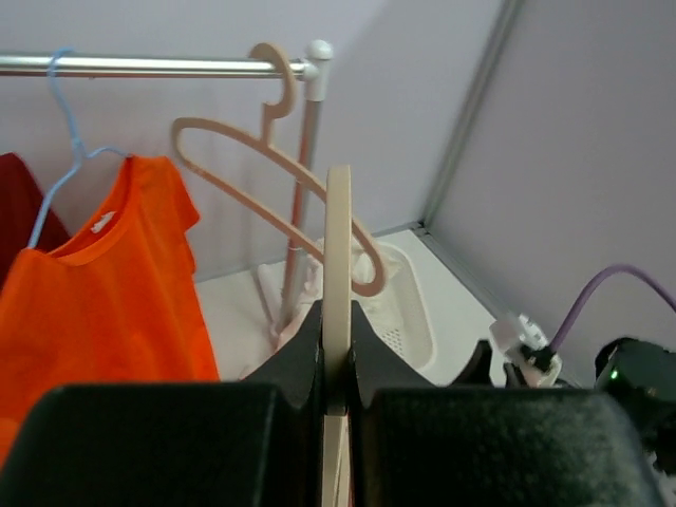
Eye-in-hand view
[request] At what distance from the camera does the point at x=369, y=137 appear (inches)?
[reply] Roughly 35.6 in from the viewpoint.
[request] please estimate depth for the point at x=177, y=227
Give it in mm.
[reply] Roughly 639 mm from the viewpoint.
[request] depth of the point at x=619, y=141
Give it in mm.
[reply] Estimated at 757 mm.
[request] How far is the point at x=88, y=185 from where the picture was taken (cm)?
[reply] 64.5 cm from the camera.
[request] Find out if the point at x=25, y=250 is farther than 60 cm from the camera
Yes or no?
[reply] no
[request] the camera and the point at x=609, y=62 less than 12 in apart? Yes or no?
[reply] no
